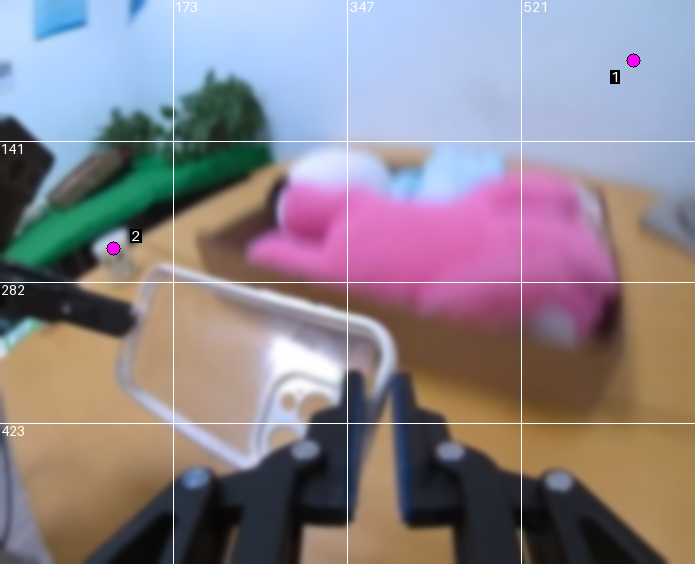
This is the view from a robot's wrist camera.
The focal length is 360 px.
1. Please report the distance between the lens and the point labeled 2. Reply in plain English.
I'd estimate 19.9 in.
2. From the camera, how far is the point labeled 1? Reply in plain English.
Approximately 21.3 in.
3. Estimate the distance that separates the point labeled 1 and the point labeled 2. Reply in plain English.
About 47.8 in apart.
